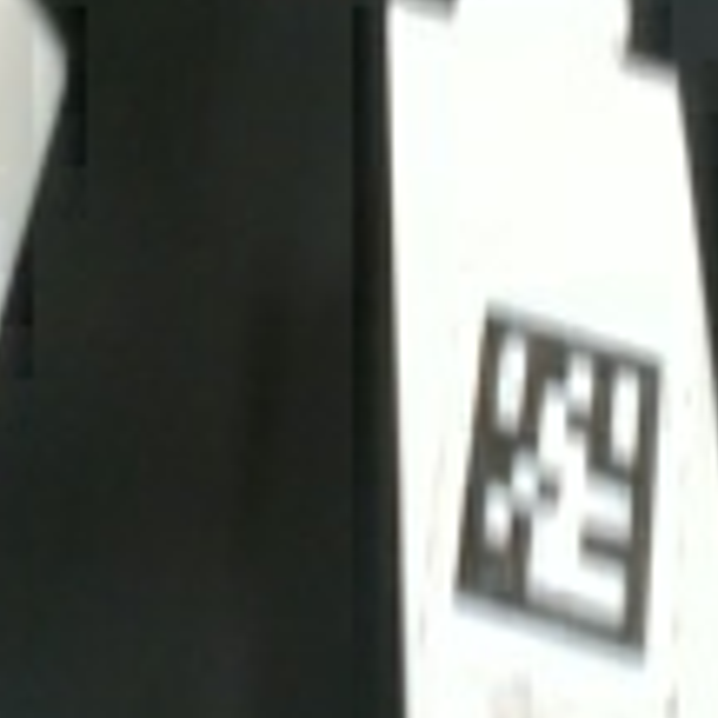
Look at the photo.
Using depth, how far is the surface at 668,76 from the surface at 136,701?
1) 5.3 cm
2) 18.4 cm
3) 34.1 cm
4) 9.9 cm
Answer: 4) 9.9 cm
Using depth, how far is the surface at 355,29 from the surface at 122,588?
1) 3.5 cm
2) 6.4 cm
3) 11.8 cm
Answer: 2) 6.4 cm
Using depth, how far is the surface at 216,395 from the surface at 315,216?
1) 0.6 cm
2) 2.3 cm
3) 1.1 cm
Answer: 2) 2.3 cm
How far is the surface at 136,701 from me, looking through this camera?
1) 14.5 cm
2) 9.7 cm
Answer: 1) 14.5 cm
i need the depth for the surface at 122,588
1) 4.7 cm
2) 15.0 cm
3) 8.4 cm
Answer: 2) 15.0 cm
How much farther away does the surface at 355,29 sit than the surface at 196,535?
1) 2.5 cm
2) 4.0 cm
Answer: 1) 2.5 cm
